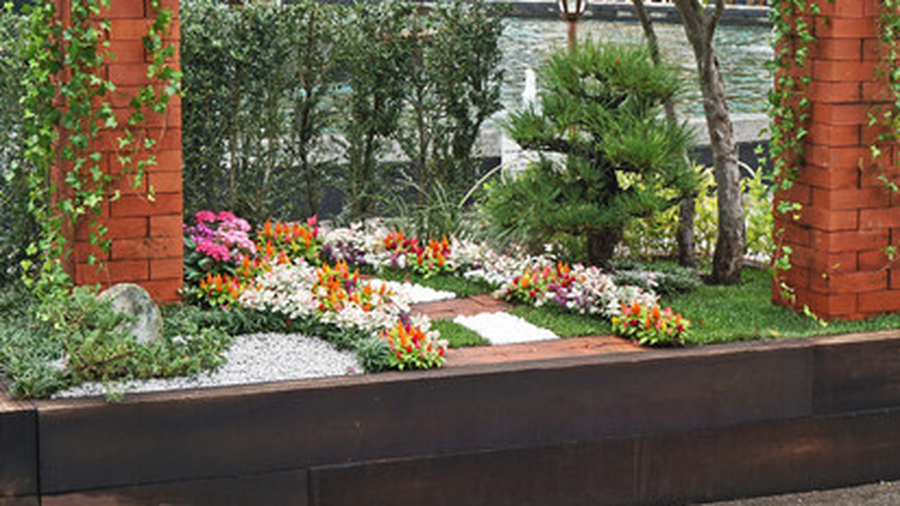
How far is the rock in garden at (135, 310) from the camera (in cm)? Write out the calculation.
Edges: (113, 285), (161, 342)
Physical span: about 27.5 cm
Apparent span = sqrt((161 - 113)^2 + (342 - 285)^2) = 75 px
Focal length: about 1630 px
Distance from the camera = focal length * physical span / apparent span = 1630 * 27.5 / 75 = 597.7 cm
